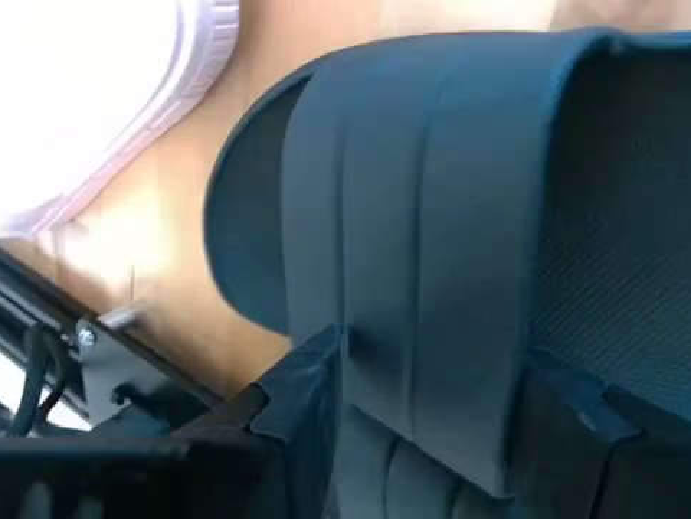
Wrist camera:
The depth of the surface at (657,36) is 9 centimetres.
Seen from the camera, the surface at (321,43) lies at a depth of 15 centimetres.
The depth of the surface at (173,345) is 25 centimetres.
